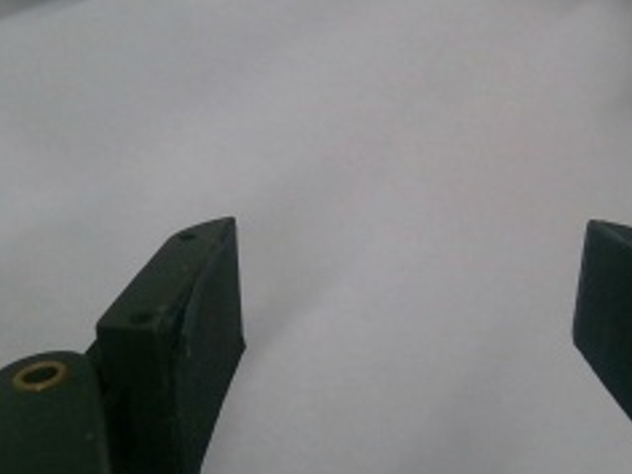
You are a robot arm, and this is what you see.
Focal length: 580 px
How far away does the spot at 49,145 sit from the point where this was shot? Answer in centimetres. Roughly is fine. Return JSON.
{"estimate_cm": 15}
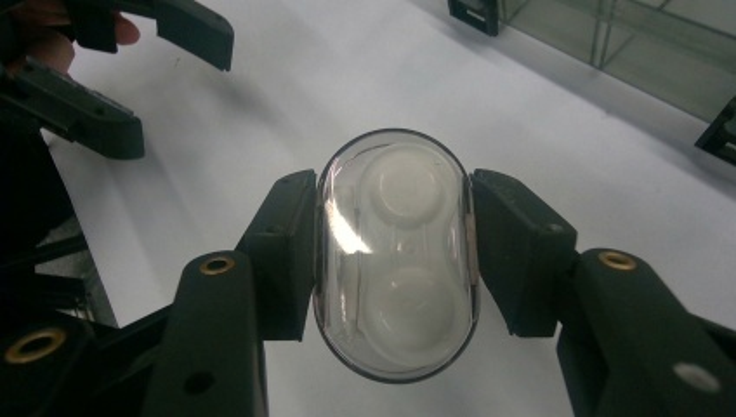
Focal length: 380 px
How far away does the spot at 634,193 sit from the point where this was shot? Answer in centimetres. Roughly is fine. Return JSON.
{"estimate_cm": 13}
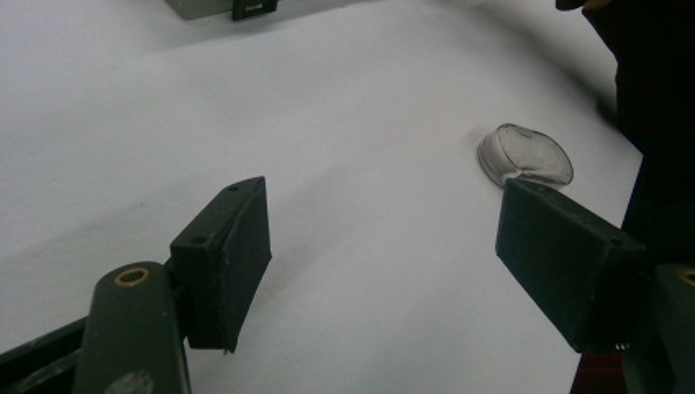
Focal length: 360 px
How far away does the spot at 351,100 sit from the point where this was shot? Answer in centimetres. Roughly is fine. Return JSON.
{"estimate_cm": 20}
